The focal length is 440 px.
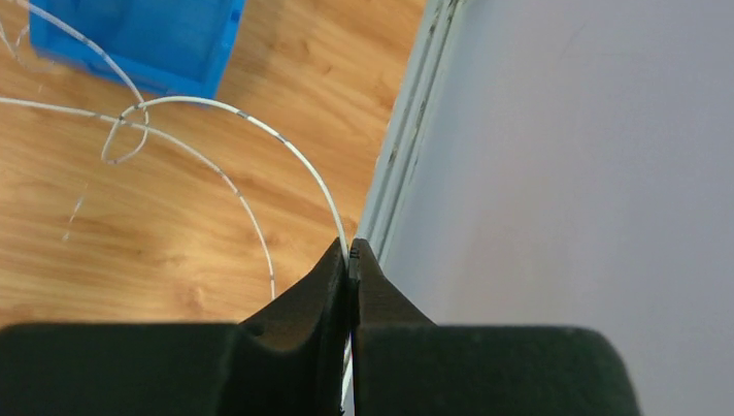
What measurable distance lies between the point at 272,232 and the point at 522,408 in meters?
0.497

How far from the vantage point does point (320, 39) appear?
0.547m

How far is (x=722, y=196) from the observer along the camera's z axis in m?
0.296

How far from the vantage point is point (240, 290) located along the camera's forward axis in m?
0.495

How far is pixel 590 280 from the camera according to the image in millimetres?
359

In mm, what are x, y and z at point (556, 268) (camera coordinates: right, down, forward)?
(167, 53, 391)

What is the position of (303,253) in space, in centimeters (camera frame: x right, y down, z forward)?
(-7.5, 5.3, 53.0)

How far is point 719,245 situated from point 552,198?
0.482 feet

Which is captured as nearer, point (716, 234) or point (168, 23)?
point (716, 234)

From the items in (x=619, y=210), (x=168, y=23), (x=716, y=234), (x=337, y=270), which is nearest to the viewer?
(x=337, y=270)

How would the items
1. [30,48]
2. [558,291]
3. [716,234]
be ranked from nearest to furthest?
[716,234] → [558,291] → [30,48]

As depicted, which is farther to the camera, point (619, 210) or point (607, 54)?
point (607, 54)

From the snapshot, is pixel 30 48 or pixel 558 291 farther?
pixel 30 48

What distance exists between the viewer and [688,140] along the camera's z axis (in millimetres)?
326

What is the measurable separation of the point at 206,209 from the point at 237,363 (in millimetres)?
474

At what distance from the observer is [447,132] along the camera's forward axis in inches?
24.45

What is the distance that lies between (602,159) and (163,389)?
16.59 inches

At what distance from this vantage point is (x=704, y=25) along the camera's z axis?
344 millimetres

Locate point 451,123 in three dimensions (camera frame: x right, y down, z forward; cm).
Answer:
(11.9, -12.0, 62.2)

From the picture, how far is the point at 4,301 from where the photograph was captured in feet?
1.309

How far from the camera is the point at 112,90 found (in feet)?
1.448

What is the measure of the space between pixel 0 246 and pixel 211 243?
18.2cm

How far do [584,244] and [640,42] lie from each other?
0.629ft
